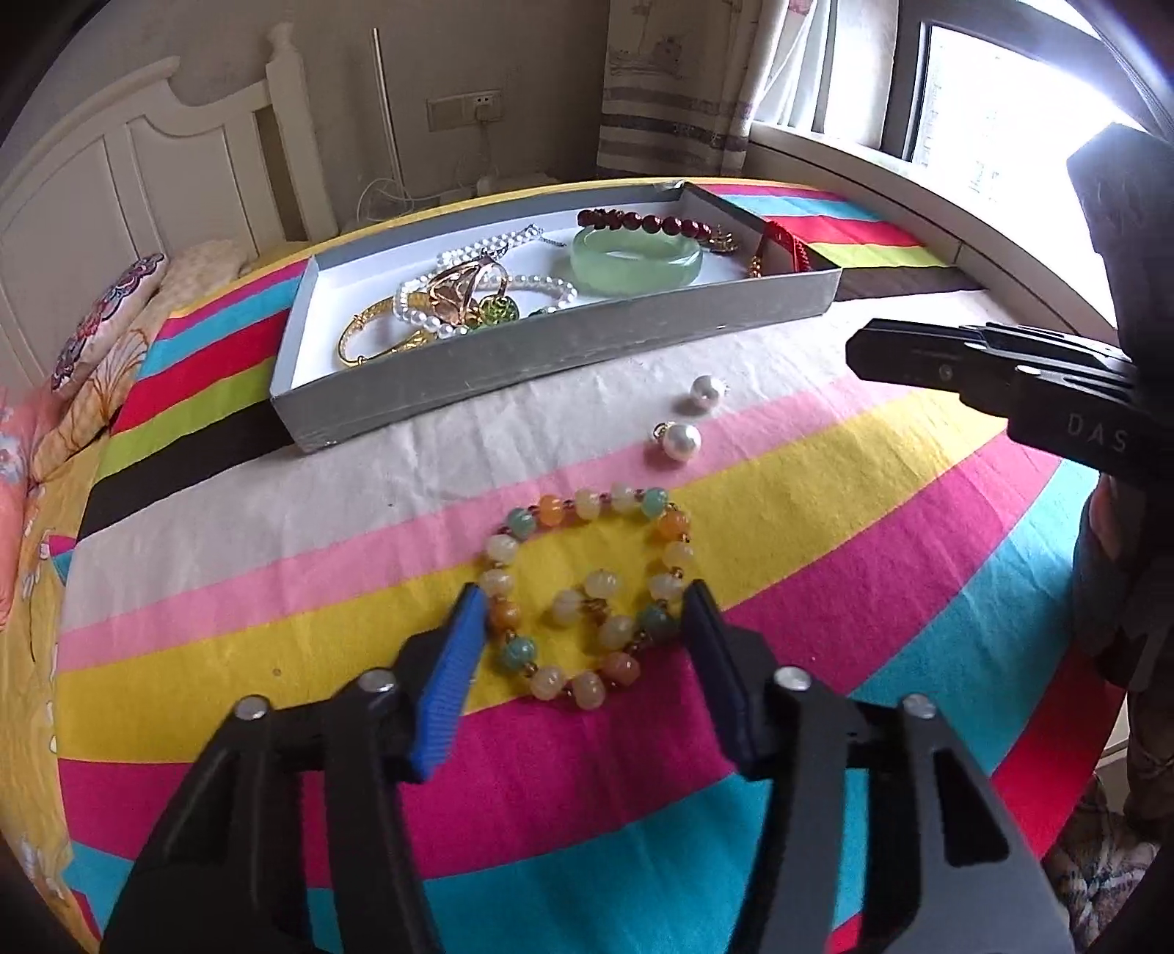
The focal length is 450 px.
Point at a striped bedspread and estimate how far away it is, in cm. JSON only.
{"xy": [878, 528], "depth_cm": 14.3}
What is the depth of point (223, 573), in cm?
13.2
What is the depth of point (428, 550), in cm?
14.1
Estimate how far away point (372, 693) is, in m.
0.071
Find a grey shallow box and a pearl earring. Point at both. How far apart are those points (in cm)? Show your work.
Grey shallow box: at (328, 402), depth: about 15.3 cm
Pearl earring: at (679, 442), depth: about 15.6 cm
Difference across the image: about 13.3 cm
Depth difference = 15.6 - 15.3 = 0.3 cm
Total distance = sqrt(difference across the image^2 + depth difference^2) = sqrt(13.3^2 + 0.3^2) = 13.3 cm
